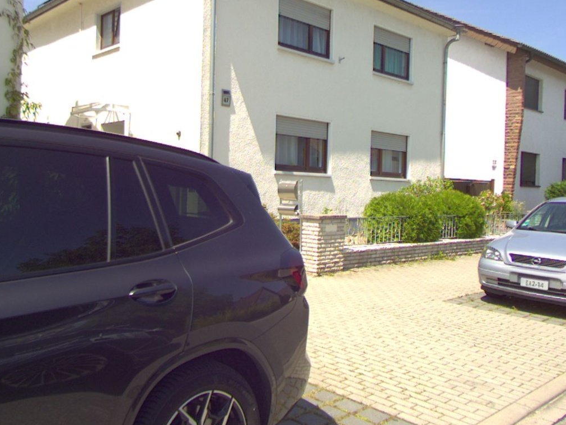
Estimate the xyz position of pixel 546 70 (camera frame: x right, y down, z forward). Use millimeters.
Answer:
(10572, -5585, 23947)

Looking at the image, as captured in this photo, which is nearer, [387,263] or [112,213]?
[112,213]

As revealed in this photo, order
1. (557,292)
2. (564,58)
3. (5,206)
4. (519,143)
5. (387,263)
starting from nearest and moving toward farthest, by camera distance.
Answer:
1. (5,206)
2. (557,292)
3. (387,263)
4. (519,143)
5. (564,58)

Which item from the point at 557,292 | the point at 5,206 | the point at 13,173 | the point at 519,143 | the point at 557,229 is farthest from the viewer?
the point at 519,143

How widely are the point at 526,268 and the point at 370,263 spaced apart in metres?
3.37

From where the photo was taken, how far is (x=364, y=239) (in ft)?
33.9

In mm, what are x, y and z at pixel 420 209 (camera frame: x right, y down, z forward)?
(2698, -66, 11568)

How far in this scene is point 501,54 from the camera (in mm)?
21687

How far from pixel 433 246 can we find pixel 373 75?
5.57 meters

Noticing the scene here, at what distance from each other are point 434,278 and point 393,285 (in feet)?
3.77

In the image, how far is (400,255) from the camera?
11.0 m

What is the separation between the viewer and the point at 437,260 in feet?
38.3

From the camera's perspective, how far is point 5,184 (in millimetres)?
1772

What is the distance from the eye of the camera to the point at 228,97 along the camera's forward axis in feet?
38.5

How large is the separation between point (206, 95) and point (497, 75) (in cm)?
1441

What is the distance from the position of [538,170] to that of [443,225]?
1398cm

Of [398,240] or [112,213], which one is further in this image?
[398,240]

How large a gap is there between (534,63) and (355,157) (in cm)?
1191

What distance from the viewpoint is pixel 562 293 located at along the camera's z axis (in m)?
7.12

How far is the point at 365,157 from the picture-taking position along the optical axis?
50.5ft

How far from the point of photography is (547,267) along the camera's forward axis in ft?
23.6

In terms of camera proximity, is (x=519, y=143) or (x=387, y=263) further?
(x=519, y=143)

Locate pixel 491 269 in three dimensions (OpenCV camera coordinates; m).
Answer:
(2.67, 0.70, 7.68)
